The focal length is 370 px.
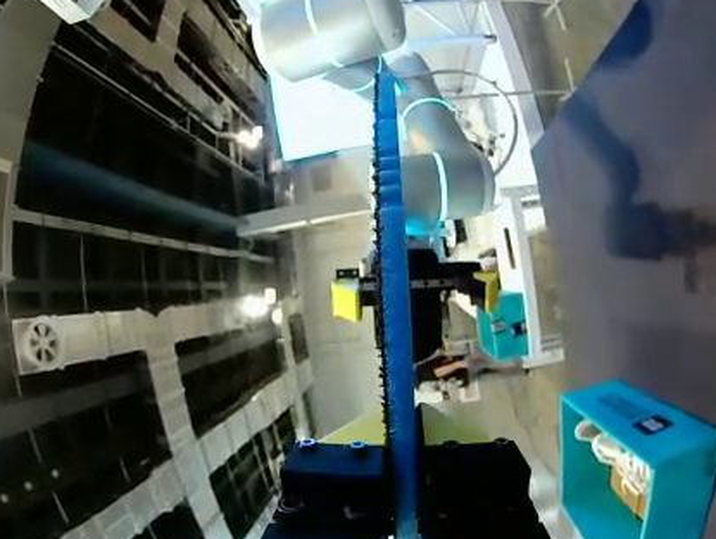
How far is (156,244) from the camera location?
17.031 feet

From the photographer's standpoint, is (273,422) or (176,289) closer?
(176,289)

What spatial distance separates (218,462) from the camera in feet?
18.320

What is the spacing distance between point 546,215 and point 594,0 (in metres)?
1.419

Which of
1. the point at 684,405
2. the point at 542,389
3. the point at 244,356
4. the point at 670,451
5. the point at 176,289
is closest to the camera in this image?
the point at 670,451

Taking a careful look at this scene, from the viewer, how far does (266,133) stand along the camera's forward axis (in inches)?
305.81

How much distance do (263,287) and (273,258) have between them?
0.744m

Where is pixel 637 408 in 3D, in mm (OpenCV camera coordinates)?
(469, 245, 456)

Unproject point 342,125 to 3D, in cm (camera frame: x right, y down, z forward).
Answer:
(-10.3, -81.3, 195.8)

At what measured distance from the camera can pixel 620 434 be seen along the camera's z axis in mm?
404

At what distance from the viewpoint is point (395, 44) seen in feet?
1.227

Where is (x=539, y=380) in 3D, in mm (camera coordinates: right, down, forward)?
(1938, 1230, 3486)

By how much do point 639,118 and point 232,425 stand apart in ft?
23.473

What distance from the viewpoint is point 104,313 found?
4.170m

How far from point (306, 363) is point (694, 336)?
8.436 metres

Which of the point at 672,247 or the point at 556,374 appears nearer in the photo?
the point at 672,247

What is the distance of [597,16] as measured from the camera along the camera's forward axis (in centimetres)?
122.9

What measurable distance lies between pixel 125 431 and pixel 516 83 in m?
6.256

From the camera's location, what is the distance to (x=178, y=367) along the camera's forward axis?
5363 millimetres

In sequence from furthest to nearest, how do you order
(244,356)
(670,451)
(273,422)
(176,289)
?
(273,422)
(244,356)
(176,289)
(670,451)

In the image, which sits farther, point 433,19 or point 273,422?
point 273,422

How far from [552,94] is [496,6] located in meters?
1.316

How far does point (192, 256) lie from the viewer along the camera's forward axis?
19.505 ft
